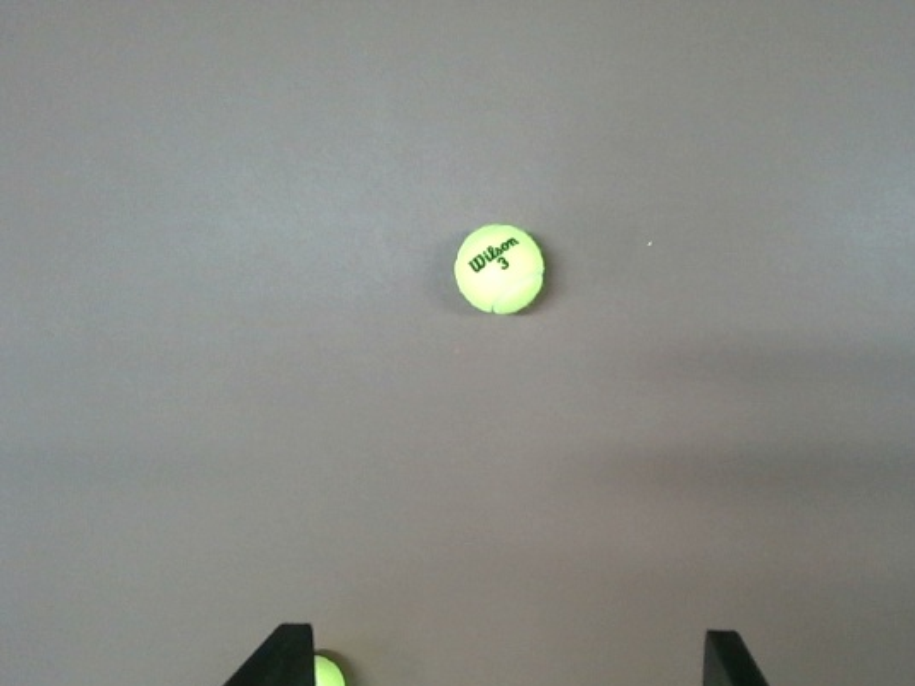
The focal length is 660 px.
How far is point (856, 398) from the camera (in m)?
0.563
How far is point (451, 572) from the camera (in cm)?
60.7
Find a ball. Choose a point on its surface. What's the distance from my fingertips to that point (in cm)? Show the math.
Where the fingertips would meet: at (510, 666), depth ≈ 16.4 cm
Ball: at (499, 263), depth ≈ 49.0 cm
Ahead = object depth − fingertip depth = 49.0 − 16.4 = 32.6 cm
Right of the fingertips ≈ -2.8 cm
Down from the fingertips ≈ -17.6 cm
Distance = √(ahead² + right² + down²) = √(32.6² + (-2.8)² + (-17.6)²) = 37.2 cm
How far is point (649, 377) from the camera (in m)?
0.565
